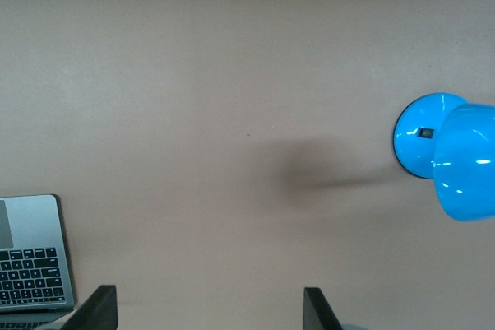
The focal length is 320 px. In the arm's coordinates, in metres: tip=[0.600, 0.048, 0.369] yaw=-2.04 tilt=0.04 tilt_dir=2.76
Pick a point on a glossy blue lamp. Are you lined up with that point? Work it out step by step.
Glossy blue lamp: at (450, 152)
Where the gripper would land: (224, 179)
Error right in the picture ≈ 0.214 m
Error up in the picture ≈ 0.060 m
Picture right, in the arm's axes = (cos(yaw), sin(yaw)) = (cos(-2.04), sin(-2.04)) = (-0.452, -0.892)
Picture up, in the arm's axes = (-sin(yaw), cos(yaw)) = (0.892, -0.452)
Move = error right × picture right + error up × picture up = 0.214 × (-0.452, -0.892) + 0.060 × (0.892, -0.452) = (-0.043, -0.218) m
Goal = tip + move = (0.600, 0.048) + (-0.043, -0.218) = (0.557, -0.170) m
Distance to move = √((-0.043)² + (-0.218)²) = 0.222 m
Lined up (within 0.02 m)? 0.222 ≥ 0.02, so no
